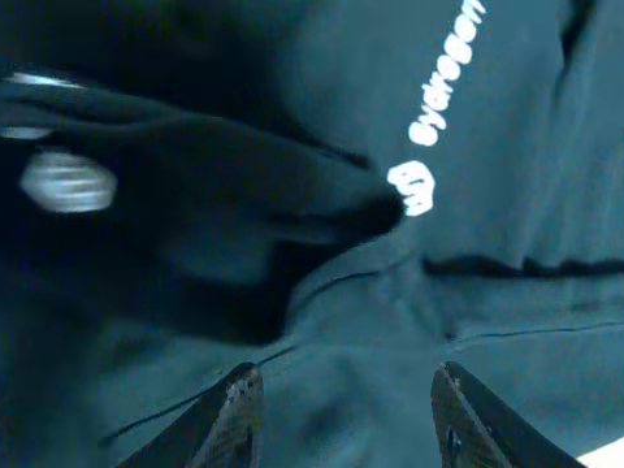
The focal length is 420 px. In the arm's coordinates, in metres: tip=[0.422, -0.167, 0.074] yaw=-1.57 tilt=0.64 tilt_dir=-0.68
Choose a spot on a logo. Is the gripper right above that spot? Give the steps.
Logo: at (423, 134)
Where the gripper would land: (267, 327)
Error right in the image ≈ 0.069 m
Error up in the image ≈ 0.082 m
Image right, in the arm's axes = (cos(yaw), sin(yaw)) = (cos(-1.57), sin(-1.57)) = (0.001, -1.000)
Image up, in the arm's axes = (-sin(yaw), cos(yaw)) = (1.000, 0.001)
Move = error right · image right + error up · image up = 0.069 · (0.001, -1.000) + 0.082 · (1.000, 0.001) = (0.082, -0.069) m
Target = tip + move = (0.422, -0.167) + (0.082, -0.069) = (0.504, -0.236) m
Length of the move = √(0.082² + (-0.069)²) = 0.107 m
Lined up (within 0.02 m)? 0.107 ≥ 0.02, so no
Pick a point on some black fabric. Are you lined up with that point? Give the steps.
Black fabric: at (555, 195)
Where the gripper would land: (267, 327)
Error right in the image ≈ 0.165 m
Error up in the image ≈ 0.061 m
Image right, in the arm's axes = (cos(yaw), sin(yaw)) = (cos(-1.57), sin(-1.57)) = (0.001, -1.000)
Image up, in the arm's axes = (-sin(yaw), cos(yaw)) = (1.000, 0.001)
Move = error right · image right + error up · image up = 0.165 · (0.001, -1.000) + 0.061 · (1.000, 0.001) = (0.061, -0.165) m
Target = tip + move = (0.422, -0.167) + (0.061, -0.165) = (0.483, -0.332) m
Length of the move = √(0.061² + (-0.165)²) = 0.176 m
Lined up (within 0.02 m)? 0.176 ≥ 0.02, so no
